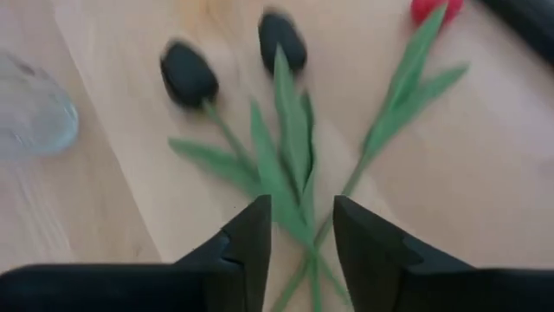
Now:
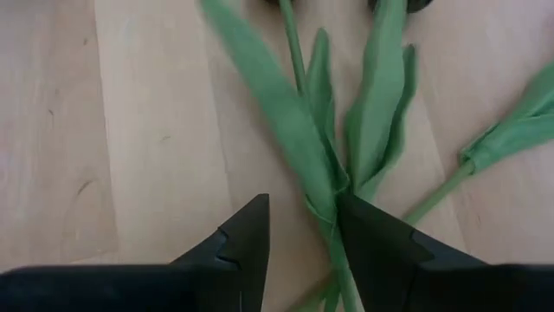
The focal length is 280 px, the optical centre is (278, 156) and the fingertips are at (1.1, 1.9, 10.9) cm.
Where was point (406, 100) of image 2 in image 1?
[311, 127]
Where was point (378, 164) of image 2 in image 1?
[309, 170]
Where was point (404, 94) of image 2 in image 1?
[310, 122]
